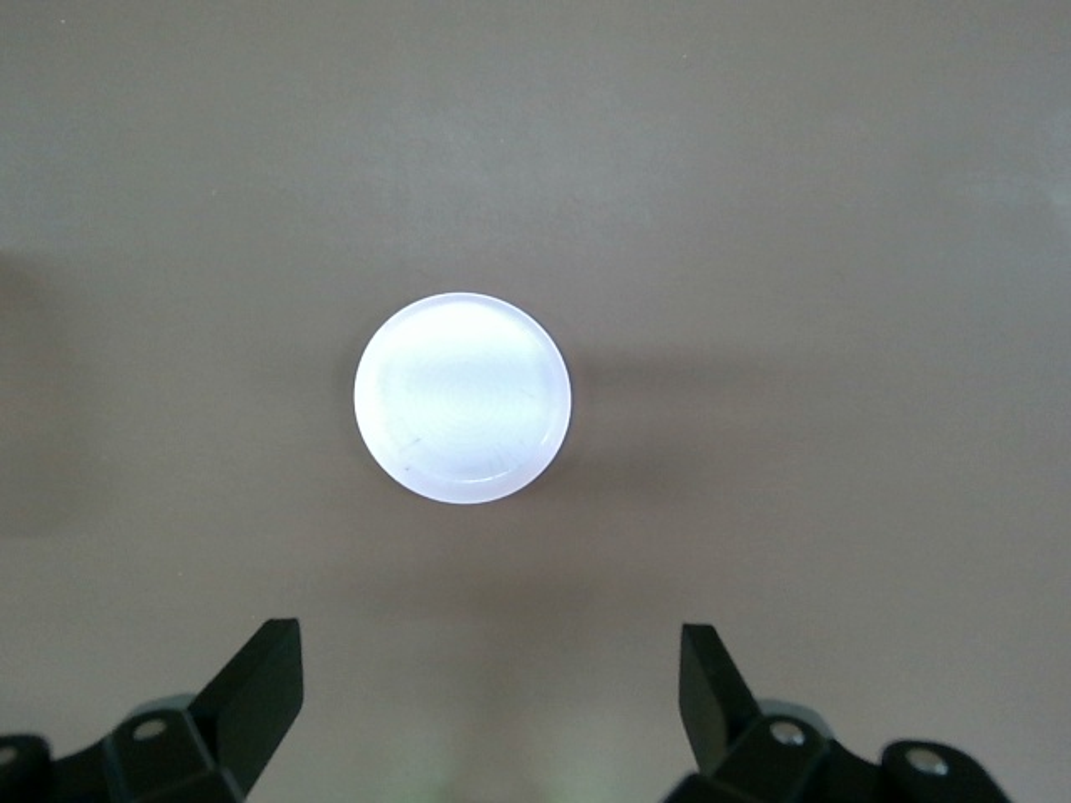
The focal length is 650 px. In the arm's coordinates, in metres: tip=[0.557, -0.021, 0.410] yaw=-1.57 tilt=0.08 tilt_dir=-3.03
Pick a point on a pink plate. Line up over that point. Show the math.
Pink plate: pixel (464, 395)
Going straight down, the gripper lands at: (518, 380)
Gap right in the picture ≈ -0.048 m
Gap up in the picture ≈ -0.013 m
Picture right, in the arm's axes = (cos(yaw), sin(yaw)) = (cos(-1.57), sin(-1.57)) = (0.001, -1.000)
Picture up, in the arm's axes = (-sin(yaw), cos(yaw)) = (1.000, 0.001)
Move = gap right × picture right + gap up × picture up = -0.048 × (0.001, -1.000) + (-0.013) × (1.000, 0.001) = (-0.013, 0.048) m
Goal = tip + move = (0.557, -0.021) + (-0.013, 0.048) = (0.544, 0.027) m
Length of the move = √((-0.013)² + 0.048²) = 0.050 m
Already lined up (within 0.02 m)? 0.050 ≥ 0.02, so no
